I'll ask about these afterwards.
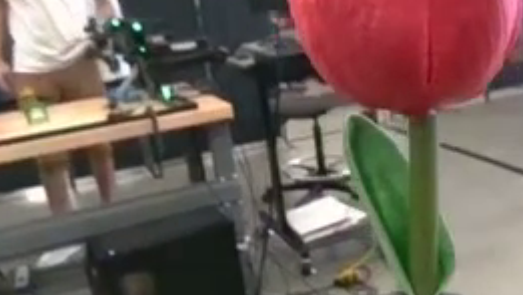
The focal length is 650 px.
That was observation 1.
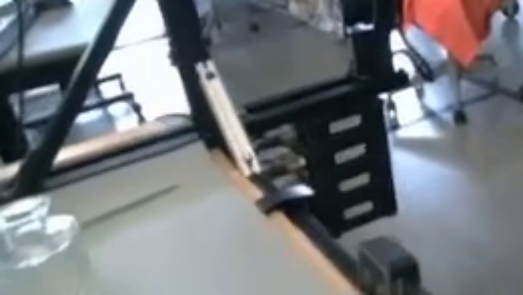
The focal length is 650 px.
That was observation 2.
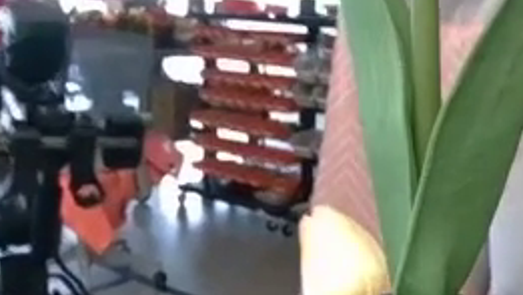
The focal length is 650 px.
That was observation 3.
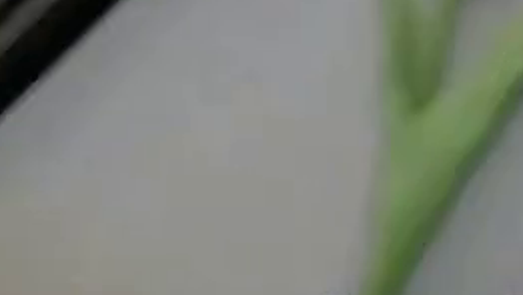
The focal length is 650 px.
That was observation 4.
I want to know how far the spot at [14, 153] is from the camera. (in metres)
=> In camera coordinates, the spot at [14, 153] has a depth of 0.21 m.
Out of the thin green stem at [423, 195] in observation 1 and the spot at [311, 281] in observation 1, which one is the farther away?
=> For the thin green stem at [423, 195] in observation 1 versus the spot at [311, 281] in observation 1, the deeper object is the spot at [311, 281] in observation 1.
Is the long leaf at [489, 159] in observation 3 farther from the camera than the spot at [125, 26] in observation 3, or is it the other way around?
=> Between the long leaf at [489, 159] in observation 3 and the spot at [125, 26] in observation 3, the one lying at greater depth is the spot at [125, 26] in observation 3.
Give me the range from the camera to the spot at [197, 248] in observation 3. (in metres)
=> The depth of the spot at [197, 248] in observation 3 is 3.49 m.
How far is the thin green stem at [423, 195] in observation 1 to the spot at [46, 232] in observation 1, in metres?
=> The 3D distance between the thin green stem at [423, 195] in observation 1 and the spot at [46, 232] in observation 1 comes to 2.37 m.
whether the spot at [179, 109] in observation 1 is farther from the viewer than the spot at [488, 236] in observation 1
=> no
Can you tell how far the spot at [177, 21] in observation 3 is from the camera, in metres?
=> The distance between the lens and the spot at [177, 21] in observation 3 is 3.88 m.
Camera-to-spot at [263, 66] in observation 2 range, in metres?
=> Looking through the camera, the spot at [263, 66] in observation 2 is about 3.98 m away.
